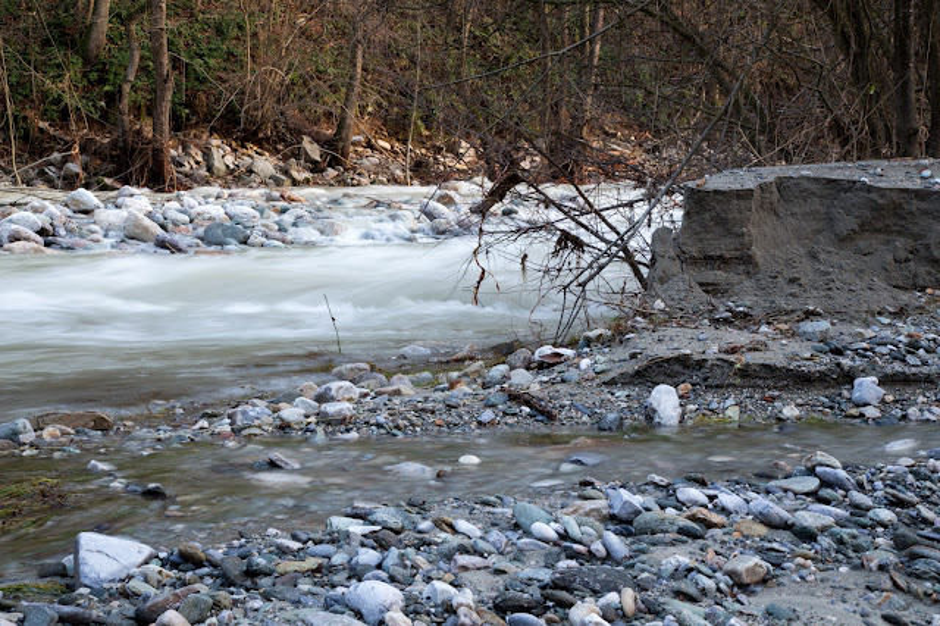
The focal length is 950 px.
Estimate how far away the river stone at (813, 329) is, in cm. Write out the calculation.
Endpoints: (794, 331), (831, 329)
Actual size ≈ 16.6 cm
Size in the image = √((831 − 794)² + (331 − 329)²) = 37 px
Depth = focal length × actual size / size in the image = 950 × 16.6 / 37 = 426.2 cm
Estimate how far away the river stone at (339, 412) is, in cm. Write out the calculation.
Endpoints: (318, 414), (355, 412)
Actual size ≈ 15.5 cm
Size in the image = √((355 − 318)² + (414 − 412)²) = 37 px
Depth = focal length × actual size / size in the image = 950 × 15.5 / 37 = 398.0 cm
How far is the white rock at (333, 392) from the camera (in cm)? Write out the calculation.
Endpoints: (314, 395), (359, 392)
Actual size ≈ 20.6 cm
Size in the image = √((359 − 314)² + (395 − 392)²) = 45 px
Depth = focal length × actual size / size in the image = 950 × 20.6 / 45 = 434.9 cm
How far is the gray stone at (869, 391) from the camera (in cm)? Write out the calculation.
Endpoints: (850, 392), (884, 392)
Actual size ≈ 13.3 cm
Size in the image = 884 − 850 = 34 px
Depth = focal length × actual size / size in the image = 950 × 13.3 / 34 = 371.6 cm
